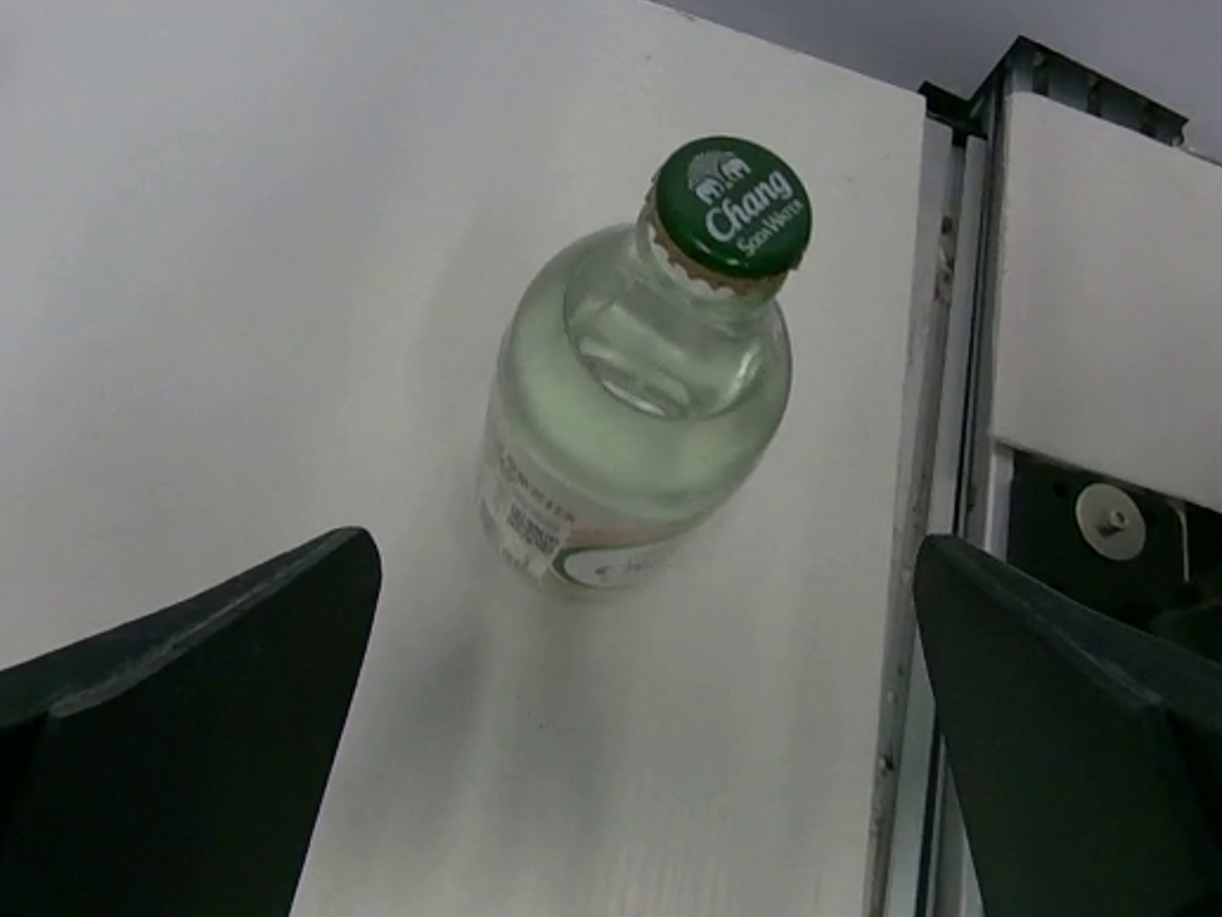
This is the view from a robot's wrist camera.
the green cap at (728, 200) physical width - 2.6 centimeters
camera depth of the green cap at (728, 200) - 15.0 centimeters
